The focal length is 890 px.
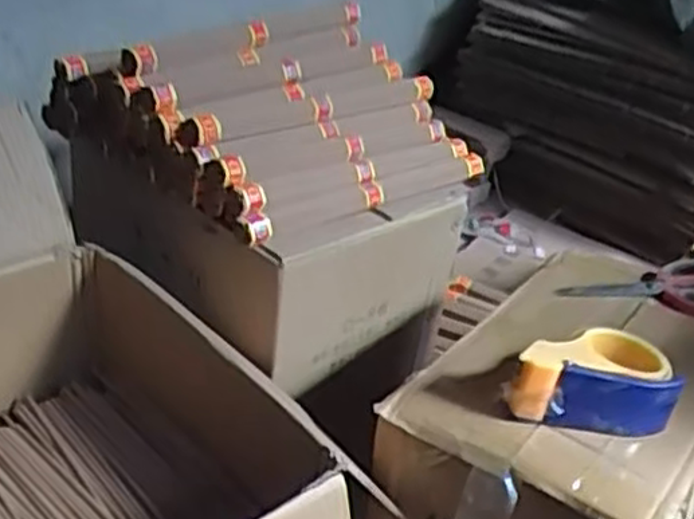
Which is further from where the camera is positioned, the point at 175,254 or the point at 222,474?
the point at 175,254

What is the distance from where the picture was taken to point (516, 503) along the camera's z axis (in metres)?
0.74

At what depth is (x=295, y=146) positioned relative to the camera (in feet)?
3.27

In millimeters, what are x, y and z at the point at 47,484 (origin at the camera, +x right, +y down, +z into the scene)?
(-288, 217, 847)

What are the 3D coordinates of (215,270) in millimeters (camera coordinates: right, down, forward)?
(-148, 12, 1003)

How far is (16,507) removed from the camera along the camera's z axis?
0.82 m

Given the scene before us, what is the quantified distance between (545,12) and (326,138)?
1.06m

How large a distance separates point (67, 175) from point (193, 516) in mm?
517

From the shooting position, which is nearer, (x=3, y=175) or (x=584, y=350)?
(x=584, y=350)

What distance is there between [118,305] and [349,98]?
364 millimetres

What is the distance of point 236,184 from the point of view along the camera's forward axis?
36.29 inches

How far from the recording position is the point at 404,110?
3.647 feet

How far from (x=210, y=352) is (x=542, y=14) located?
132.2cm

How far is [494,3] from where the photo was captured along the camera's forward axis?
6.139 ft

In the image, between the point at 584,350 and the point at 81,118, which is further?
the point at 81,118

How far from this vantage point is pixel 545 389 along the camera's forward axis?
75.3 cm

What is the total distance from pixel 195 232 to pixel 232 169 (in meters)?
0.12

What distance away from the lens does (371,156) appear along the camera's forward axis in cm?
102.7

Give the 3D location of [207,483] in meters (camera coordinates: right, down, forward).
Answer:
(-0.135, 0.216, 0.852)

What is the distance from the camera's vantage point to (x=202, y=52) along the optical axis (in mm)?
1051

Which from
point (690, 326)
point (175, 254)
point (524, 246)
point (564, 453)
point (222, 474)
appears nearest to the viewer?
point (564, 453)

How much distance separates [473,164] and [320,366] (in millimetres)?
312

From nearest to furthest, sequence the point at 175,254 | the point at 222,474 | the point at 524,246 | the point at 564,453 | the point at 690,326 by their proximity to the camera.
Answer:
the point at 564,453, the point at 222,474, the point at 690,326, the point at 175,254, the point at 524,246
